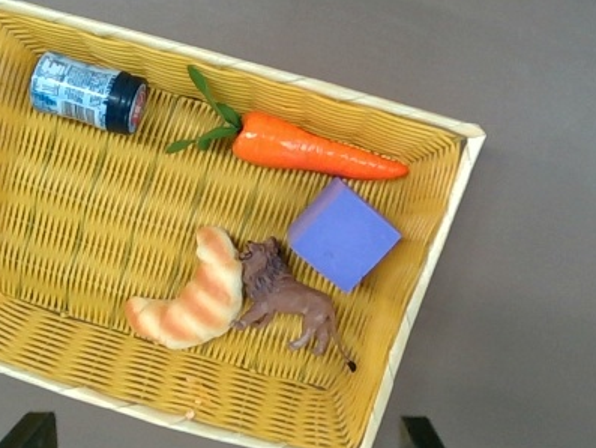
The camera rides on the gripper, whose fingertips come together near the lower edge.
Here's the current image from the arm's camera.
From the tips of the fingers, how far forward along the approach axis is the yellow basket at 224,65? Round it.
Roughly 0.27 metres ahead of the tips.
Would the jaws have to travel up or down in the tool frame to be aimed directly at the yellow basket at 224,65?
Move the gripper up.
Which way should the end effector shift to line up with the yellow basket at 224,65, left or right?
The yellow basket at 224,65? left.
